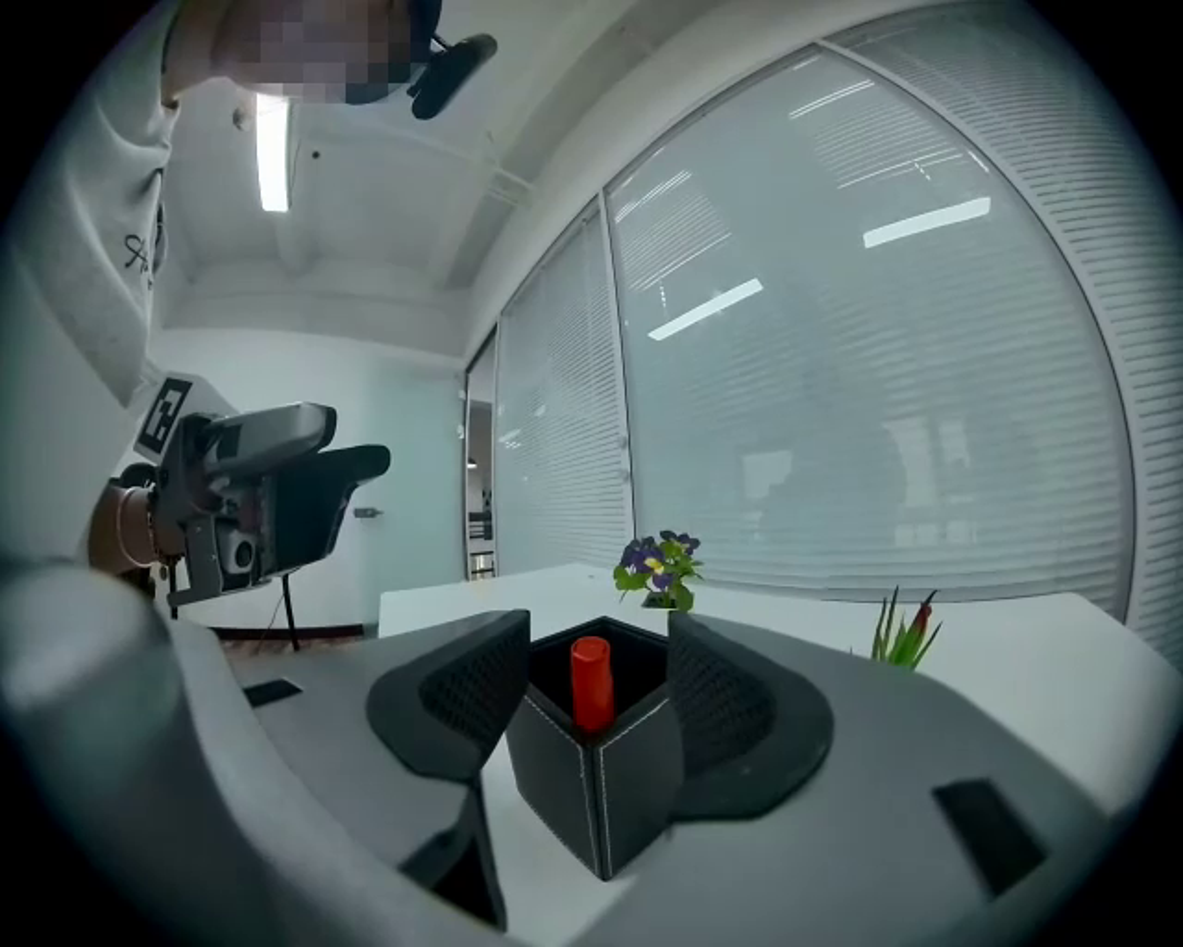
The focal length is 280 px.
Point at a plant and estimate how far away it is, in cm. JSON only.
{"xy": [662, 563], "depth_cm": 32.9}
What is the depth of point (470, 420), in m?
2.37
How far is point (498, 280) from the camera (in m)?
1.80
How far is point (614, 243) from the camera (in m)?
0.86
